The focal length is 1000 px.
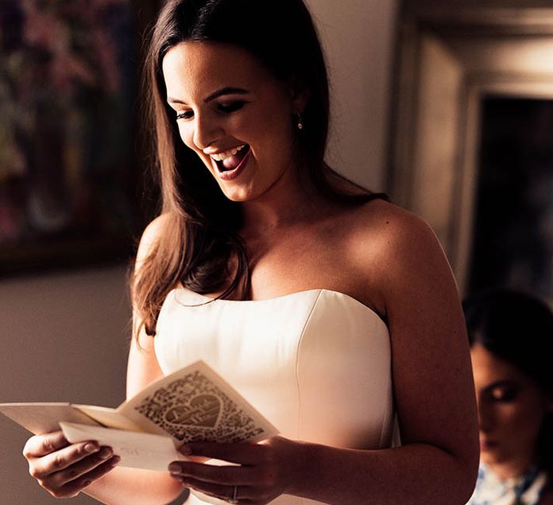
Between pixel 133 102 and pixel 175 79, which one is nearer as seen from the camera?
pixel 175 79

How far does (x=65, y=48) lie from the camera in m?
2.47

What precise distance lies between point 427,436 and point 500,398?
898mm

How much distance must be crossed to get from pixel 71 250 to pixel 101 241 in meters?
0.12

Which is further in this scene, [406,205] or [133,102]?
[406,205]

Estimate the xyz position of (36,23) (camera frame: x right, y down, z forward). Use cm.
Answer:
(-57, -54, 237)

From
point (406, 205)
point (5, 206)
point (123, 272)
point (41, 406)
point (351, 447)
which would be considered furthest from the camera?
point (406, 205)

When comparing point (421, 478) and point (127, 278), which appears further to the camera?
point (127, 278)

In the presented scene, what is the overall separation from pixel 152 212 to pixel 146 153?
6.7 inches

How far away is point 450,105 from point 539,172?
372mm

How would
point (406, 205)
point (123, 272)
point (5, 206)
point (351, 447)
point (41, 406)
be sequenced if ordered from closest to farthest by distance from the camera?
point (41, 406) < point (351, 447) < point (5, 206) < point (123, 272) < point (406, 205)

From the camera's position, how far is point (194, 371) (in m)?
1.22

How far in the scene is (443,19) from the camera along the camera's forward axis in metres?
3.29

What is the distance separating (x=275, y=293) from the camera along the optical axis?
5.24ft

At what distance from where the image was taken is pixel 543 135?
3.34m

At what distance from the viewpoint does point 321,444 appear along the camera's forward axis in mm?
1475

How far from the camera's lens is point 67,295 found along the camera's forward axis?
2.61 m

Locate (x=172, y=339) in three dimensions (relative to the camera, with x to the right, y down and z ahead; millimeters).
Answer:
(-172, 143, 1638)

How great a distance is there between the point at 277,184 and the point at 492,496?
107 centimetres

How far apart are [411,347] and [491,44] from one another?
2056 mm

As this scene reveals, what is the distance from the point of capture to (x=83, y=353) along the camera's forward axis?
105 inches

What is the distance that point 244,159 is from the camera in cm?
153

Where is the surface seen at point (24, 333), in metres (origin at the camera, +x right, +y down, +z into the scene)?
(-0.62, 0.20, 2.46)
